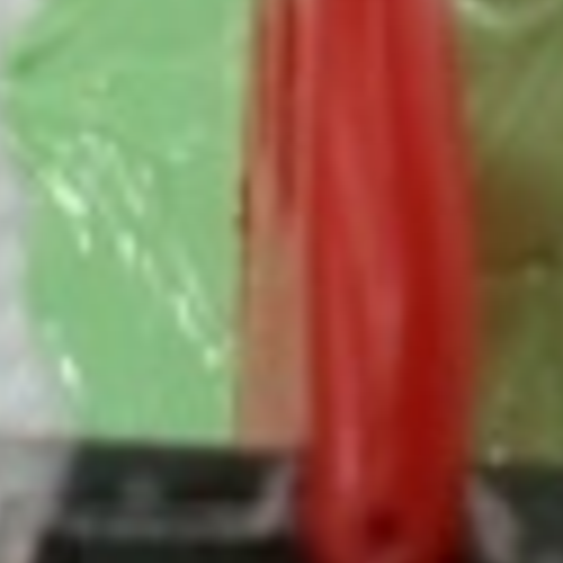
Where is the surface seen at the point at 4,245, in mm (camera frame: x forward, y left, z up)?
(159, 32, 4)

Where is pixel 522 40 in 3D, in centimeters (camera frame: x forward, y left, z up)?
(10.4, -1.8, 1.8)

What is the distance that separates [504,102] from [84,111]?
44mm

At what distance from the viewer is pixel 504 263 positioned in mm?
108

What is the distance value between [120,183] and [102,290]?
0.011 metres

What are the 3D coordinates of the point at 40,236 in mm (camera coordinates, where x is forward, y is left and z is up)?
(138, 24, 4)

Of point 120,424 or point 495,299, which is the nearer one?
point 495,299

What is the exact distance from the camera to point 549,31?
0.336ft

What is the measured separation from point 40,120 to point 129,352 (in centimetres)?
2.4

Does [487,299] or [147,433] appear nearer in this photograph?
[487,299]

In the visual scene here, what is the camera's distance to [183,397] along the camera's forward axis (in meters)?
0.133

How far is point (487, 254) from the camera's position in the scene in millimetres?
108

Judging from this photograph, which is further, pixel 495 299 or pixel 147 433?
pixel 147 433

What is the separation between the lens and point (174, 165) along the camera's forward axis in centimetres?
12.8

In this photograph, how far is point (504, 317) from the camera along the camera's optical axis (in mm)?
109

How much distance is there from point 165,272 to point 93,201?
1.0cm

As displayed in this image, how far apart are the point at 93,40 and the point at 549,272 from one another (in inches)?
1.95

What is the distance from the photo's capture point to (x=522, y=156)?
0.105 meters

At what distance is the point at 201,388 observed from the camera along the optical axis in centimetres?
13.2

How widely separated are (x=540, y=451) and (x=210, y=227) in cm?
3.8

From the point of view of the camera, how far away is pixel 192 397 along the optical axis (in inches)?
5.21
